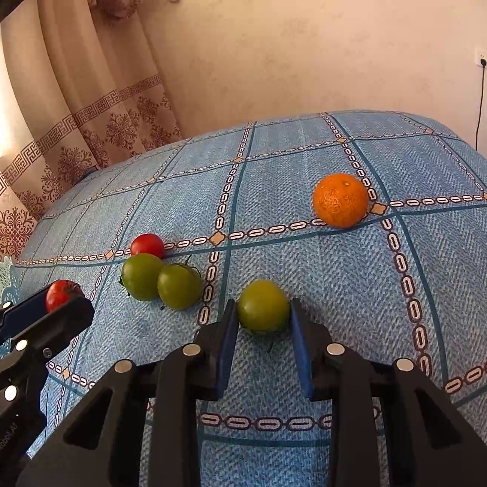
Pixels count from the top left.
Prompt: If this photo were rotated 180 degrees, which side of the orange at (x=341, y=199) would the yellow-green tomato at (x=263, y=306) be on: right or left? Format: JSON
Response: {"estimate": "right"}

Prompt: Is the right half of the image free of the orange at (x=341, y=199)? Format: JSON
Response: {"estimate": "no"}

